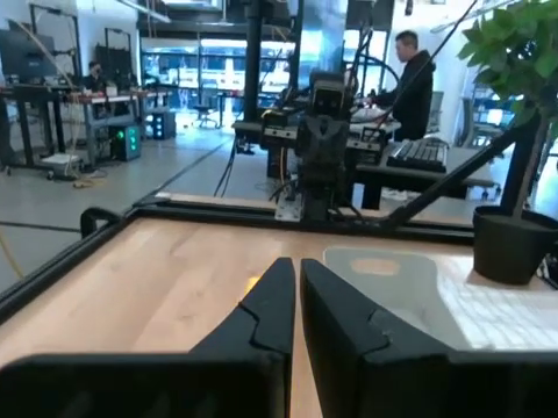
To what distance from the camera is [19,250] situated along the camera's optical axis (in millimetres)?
2185

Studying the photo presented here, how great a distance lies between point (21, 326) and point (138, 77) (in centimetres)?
472.3

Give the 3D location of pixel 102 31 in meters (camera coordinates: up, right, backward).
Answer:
(2.007, -1.996, -4.184)

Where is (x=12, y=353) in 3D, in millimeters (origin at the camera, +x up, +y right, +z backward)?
(-147, -271, -368)

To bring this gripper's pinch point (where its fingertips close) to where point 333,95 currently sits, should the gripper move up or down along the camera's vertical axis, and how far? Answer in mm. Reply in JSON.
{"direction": "up", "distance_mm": 187}

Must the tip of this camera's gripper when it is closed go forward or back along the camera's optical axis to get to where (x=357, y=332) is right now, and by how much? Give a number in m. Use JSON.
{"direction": "back", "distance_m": 0.045}

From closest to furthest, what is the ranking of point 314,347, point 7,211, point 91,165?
point 314,347, point 7,211, point 91,165

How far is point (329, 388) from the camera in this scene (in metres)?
0.077

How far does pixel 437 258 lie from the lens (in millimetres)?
657

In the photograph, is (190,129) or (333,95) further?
(190,129)

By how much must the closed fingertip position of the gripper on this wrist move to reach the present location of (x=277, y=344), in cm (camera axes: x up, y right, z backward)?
(-0.1, -0.6, 5.0)

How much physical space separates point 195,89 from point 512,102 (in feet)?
14.492

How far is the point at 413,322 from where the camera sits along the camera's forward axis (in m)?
0.461

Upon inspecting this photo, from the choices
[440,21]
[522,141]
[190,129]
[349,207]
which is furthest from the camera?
[190,129]

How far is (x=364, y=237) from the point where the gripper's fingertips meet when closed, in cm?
63.6

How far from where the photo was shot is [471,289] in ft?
1.768

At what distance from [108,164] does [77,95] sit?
34.64 inches

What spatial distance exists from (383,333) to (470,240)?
736mm

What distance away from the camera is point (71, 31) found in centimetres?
393.0

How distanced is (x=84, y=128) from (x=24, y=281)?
12.745 feet

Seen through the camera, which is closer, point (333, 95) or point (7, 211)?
point (333, 95)

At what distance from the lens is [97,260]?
1.860 feet

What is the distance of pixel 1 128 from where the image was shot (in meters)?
3.604

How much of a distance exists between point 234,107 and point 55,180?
7.096 ft

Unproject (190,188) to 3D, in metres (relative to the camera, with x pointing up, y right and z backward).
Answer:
(0.194, -0.856, -3.590)

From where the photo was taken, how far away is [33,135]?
3878 millimetres

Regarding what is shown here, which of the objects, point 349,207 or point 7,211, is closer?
point 349,207
